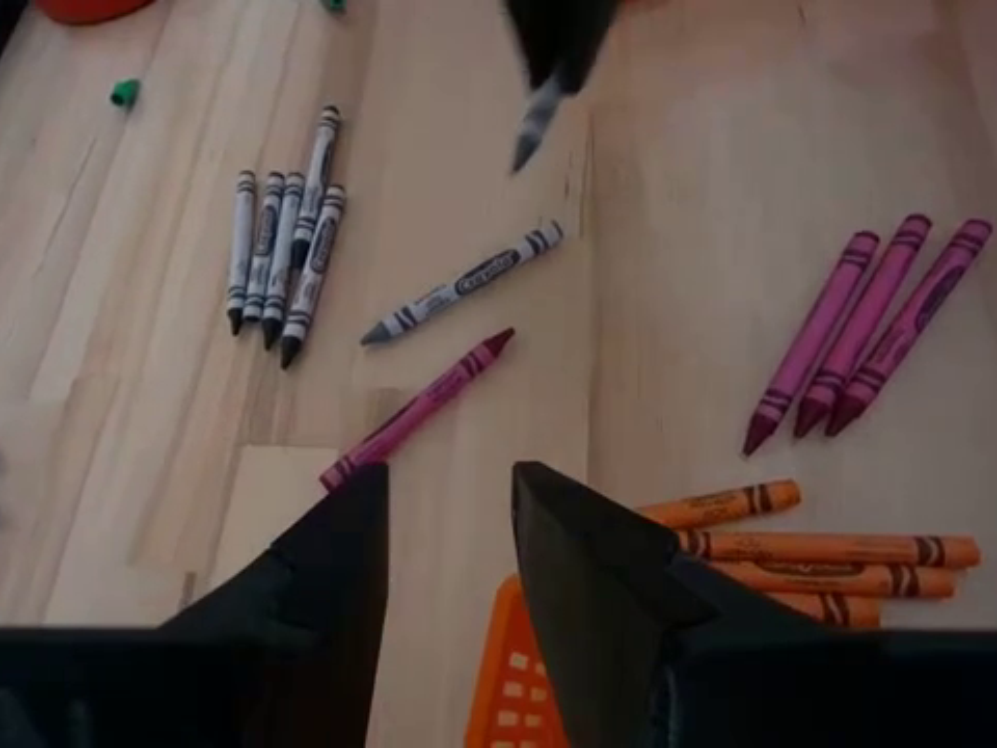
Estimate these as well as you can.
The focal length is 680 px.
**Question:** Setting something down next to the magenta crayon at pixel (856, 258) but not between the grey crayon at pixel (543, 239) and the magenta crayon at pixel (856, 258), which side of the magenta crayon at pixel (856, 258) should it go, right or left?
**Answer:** right

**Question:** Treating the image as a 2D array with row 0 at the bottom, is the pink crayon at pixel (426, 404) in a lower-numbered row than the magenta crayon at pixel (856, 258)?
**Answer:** yes

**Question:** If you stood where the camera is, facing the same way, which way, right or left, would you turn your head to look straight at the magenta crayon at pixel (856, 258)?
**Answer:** right

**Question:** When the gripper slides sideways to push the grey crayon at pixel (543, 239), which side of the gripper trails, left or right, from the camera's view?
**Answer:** left

